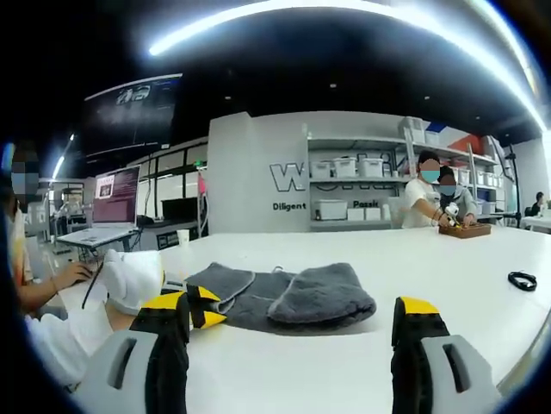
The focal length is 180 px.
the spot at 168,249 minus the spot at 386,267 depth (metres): 0.30
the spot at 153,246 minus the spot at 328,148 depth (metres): -0.83
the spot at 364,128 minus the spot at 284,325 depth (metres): 2.45
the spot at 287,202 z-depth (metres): 2.95
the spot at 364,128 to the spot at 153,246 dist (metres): 3.70
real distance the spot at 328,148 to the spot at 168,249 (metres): 2.64
